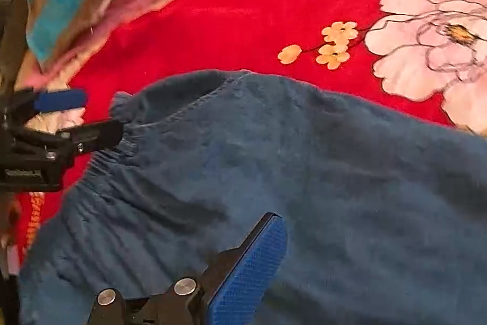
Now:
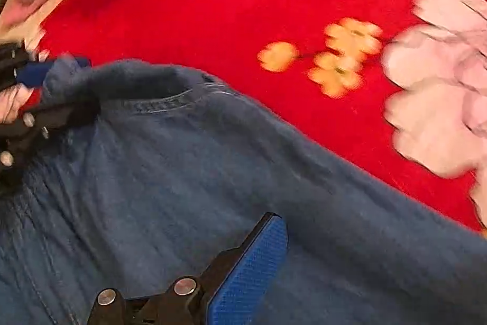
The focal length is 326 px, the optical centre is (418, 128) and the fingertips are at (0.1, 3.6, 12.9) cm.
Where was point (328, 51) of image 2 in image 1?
[326, 43]
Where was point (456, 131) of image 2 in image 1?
[423, 72]
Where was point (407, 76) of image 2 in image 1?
[383, 48]
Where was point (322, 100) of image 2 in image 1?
[327, 72]
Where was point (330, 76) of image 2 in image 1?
[330, 58]
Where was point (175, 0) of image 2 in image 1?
[198, 36]
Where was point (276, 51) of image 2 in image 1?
[287, 51]
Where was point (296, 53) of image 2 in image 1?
[301, 49]
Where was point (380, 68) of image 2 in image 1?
[364, 47]
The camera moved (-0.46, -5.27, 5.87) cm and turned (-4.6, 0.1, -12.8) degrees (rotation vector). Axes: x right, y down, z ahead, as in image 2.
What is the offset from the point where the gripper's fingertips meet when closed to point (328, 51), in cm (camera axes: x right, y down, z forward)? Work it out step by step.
Same point in image 1: (326, 43)
Lens distortion: too large to triangulate
Estimated depth ≈ 15.9 cm
Right of the camera ≈ -4.6 cm
Down from the camera ≈ -3.9 cm
From the fingertips = (right, down, depth) - fingertips = (-4.6, -3.9, 15.9) - (0.1, 3.6, 12.9) = (-4.7, -7.5, 3.0) cm
Would closing now pinch that exact spot? no
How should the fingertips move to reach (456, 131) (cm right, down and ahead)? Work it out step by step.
Same point in image 1: (423, 72)
Lens distortion: small
Without the rotation = (423, 72) rotated by (4.6, -0.1, 12.8) degrees = (438, 47)
Shift in y = 47 - 131 = -84 px
Pixels from centre = 47 - 128 = -81 px
Depth = (focal length * move down - pixels from centre * move ahead) / shift = (326 * (-5.27) - (-81) * 5.87) / (-84) = (-1718.02 - (-475.47)) / (-84) = -1242.55 / (-84) = 14.8 cm
Right of the camera = (x - centre x) * depth / focal length = (456 - 418) * 14.8 / 326 = 1.7 cm
Down from the camera = (y - centre y) * depth / focal length = (131 - 128) * 14.8 / 326 = 0.1 cm
From the fingertips = (right, down, depth) - fingertips = (1.7, 0.1, 14.8) - (0.1, 3.6, 12.9) = (1.6, -3.5, 1.9) cm
Would closing now pinch that exact spot? no
